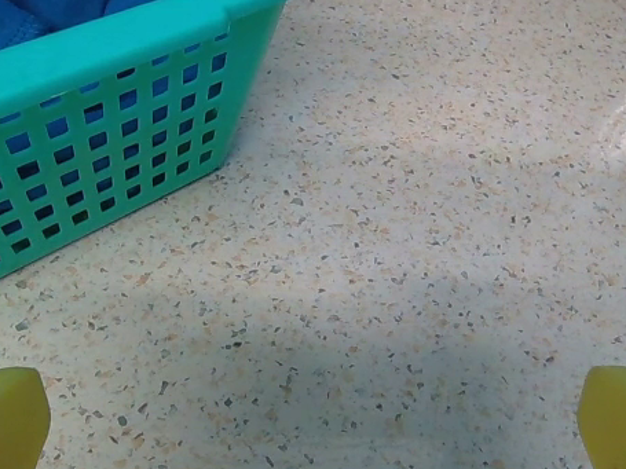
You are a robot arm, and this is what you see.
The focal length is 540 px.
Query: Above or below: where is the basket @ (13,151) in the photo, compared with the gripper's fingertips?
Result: In the photo, the basket @ (13,151) is above the gripper's fingertips.
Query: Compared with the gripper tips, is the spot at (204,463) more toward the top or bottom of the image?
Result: The spot at (204,463) is nearer the bottom of the image than the gripper tips.
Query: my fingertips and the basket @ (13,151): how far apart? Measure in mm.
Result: 107 millimetres, roughly.
